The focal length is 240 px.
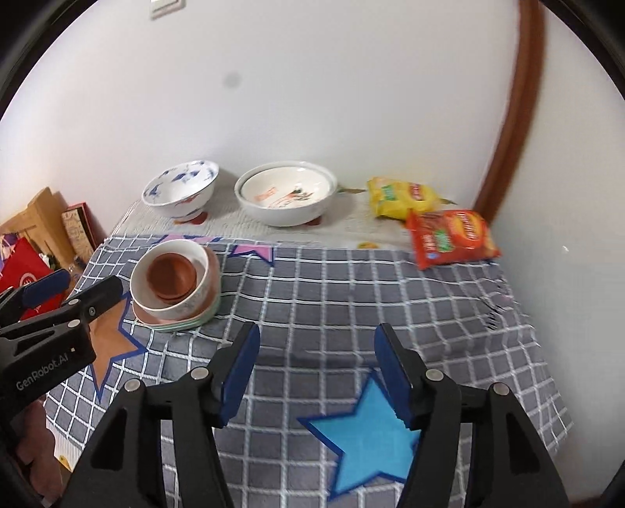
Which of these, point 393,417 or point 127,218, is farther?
point 127,218

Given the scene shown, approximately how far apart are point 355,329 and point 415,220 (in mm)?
231

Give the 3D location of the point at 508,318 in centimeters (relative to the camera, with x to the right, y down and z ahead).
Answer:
(31.9, 8.8, 30.4)

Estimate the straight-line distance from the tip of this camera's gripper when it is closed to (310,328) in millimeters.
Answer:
194

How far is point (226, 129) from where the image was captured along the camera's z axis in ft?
1.47

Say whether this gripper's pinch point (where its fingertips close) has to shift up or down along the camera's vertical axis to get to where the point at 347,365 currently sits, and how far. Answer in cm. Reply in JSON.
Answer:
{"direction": "down", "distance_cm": 8.7}

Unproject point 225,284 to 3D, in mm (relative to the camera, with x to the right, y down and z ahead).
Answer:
(-143, 28, 355)

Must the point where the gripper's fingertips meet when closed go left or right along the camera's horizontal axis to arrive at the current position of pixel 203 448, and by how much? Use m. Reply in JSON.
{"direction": "left", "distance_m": 0.030}

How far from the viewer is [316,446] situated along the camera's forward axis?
0.698 feet

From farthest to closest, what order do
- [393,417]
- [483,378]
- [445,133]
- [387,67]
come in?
[445,133], [387,67], [483,378], [393,417]

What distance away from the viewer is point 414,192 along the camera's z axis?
0.48 m

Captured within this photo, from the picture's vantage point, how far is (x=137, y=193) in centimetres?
53.4

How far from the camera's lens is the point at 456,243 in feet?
1.23

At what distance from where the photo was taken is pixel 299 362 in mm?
281

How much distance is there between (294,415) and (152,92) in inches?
26.43

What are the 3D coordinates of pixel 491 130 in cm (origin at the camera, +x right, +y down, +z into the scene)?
(44.5, -34.7, 42.0)

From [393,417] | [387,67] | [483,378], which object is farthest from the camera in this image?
[387,67]

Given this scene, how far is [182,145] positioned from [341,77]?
0.39 metres

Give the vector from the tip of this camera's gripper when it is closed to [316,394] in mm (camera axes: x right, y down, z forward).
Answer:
(-3, 116, 127)

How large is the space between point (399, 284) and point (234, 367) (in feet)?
1.09

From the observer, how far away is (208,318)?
30.1 cm

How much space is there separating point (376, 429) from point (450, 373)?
129 millimetres

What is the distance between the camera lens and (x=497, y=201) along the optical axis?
0.51m

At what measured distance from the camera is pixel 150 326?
0.27 meters

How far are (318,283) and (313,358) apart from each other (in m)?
0.12

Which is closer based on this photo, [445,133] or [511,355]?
[511,355]

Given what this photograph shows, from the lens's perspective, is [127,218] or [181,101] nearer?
[181,101]
